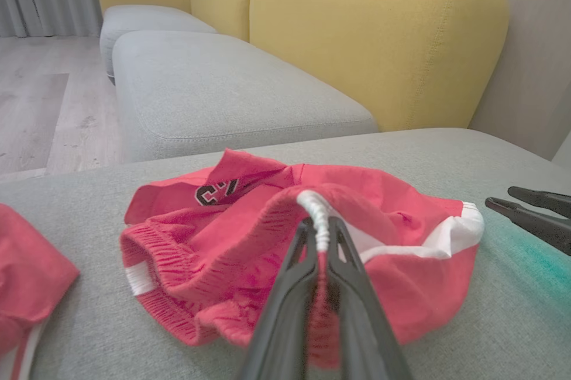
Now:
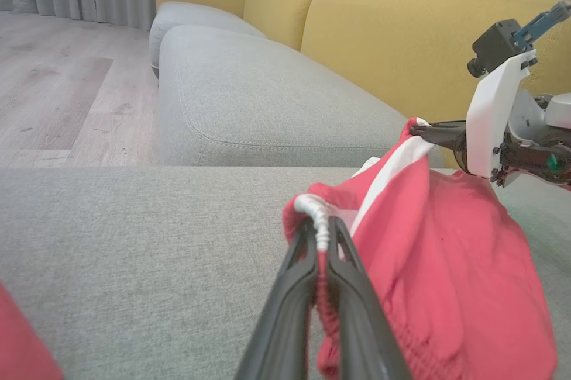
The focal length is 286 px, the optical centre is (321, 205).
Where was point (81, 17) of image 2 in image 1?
[27, 34]
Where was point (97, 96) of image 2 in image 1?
[60, 113]
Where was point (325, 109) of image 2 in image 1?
[263, 97]
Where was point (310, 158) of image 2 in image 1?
[252, 142]
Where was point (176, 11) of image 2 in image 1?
[123, 17]
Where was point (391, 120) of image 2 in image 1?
[325, 99]
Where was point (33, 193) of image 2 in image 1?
[37, 192]
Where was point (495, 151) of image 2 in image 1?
moved
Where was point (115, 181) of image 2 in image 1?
[91, 177]
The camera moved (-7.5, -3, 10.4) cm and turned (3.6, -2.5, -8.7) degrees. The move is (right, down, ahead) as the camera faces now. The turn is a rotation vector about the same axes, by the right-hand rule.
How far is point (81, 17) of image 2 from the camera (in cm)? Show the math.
In image 1: (27, 34)
Lens distortion: too large to triangulate
Depth by eye ≈ 245.6 cm
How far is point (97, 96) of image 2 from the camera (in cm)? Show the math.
In image 1: (60, 113)
Lens distortion: too large to triangulate
Depth by eye ≈ 119.7 cm
